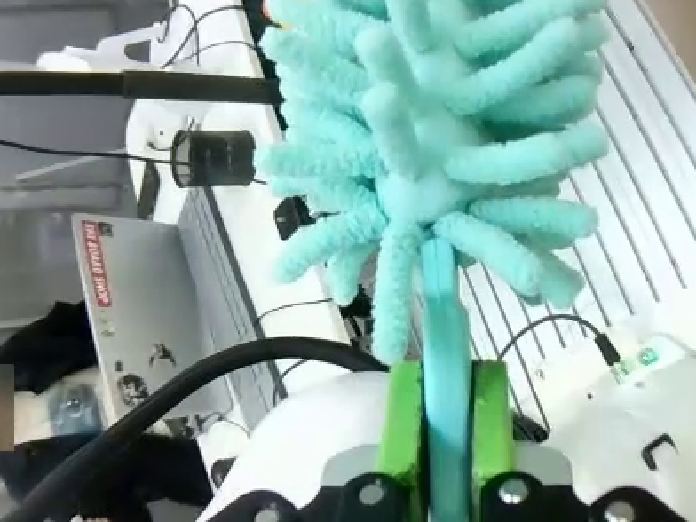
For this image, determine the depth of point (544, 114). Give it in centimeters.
roughly 11.2 cm

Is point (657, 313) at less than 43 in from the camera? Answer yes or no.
yes

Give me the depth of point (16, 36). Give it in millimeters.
roughly 3249 mm

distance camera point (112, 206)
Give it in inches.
roughly 124.4 in

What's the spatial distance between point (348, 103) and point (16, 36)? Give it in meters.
roughly 3.894 m

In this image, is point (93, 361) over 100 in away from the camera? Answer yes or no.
no

